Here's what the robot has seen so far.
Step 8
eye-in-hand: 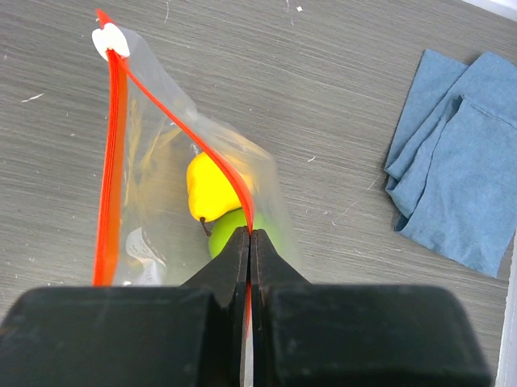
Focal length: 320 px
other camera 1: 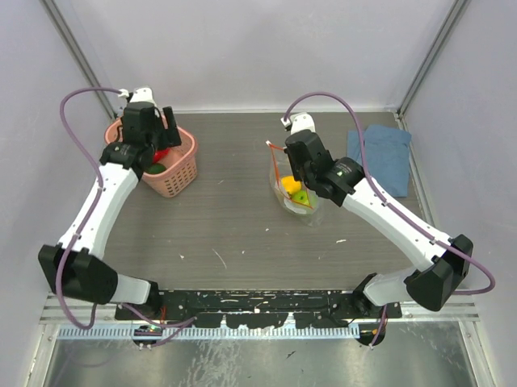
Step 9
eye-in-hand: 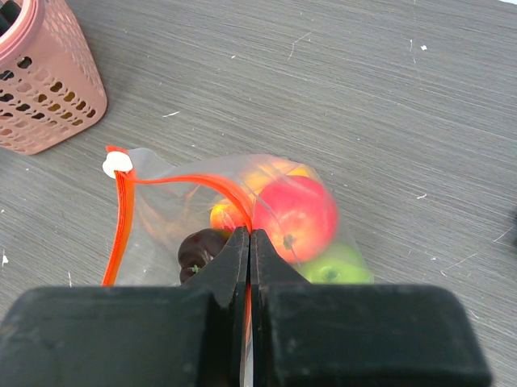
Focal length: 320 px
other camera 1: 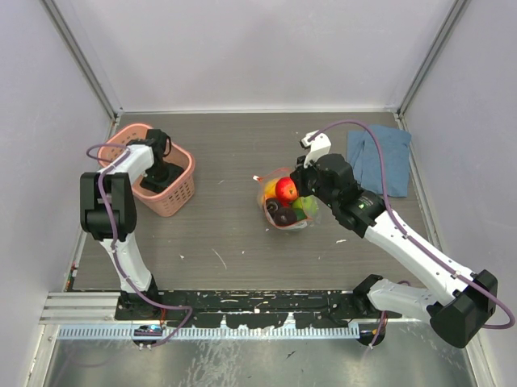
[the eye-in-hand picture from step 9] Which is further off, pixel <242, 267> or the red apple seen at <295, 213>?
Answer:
red apple seen at <295, 213>
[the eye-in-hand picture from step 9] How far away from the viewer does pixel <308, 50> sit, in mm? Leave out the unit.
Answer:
447
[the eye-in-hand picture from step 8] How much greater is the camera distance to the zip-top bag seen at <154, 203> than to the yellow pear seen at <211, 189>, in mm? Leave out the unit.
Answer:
50
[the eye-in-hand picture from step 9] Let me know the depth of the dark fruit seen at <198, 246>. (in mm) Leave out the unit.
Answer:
274
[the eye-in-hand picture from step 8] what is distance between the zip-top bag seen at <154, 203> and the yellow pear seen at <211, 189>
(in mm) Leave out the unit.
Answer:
92
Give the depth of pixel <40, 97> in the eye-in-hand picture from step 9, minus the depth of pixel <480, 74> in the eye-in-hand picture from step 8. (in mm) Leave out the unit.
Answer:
-88
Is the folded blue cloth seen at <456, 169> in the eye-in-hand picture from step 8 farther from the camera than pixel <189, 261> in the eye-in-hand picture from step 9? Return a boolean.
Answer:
True
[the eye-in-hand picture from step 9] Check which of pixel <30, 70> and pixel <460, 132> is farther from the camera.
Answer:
pixel <460, 132>
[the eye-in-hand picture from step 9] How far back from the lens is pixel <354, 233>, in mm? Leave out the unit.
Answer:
370
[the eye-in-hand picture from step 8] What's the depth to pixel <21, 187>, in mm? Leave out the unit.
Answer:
353
